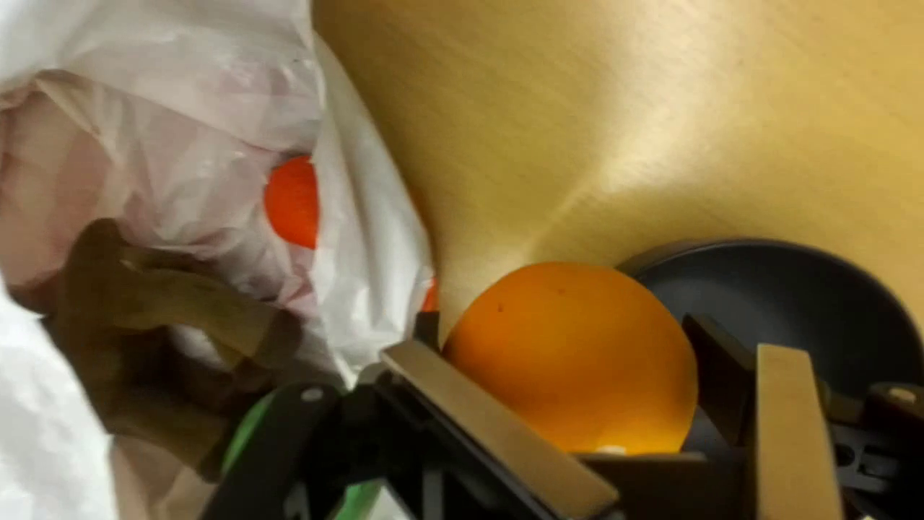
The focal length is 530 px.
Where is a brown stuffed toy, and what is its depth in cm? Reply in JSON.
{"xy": [133, 289], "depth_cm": 25.8}
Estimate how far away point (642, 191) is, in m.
0.27
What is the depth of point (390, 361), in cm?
11.9
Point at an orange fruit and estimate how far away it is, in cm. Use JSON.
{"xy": [569, 341], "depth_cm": 12.4}
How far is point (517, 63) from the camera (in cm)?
25.8
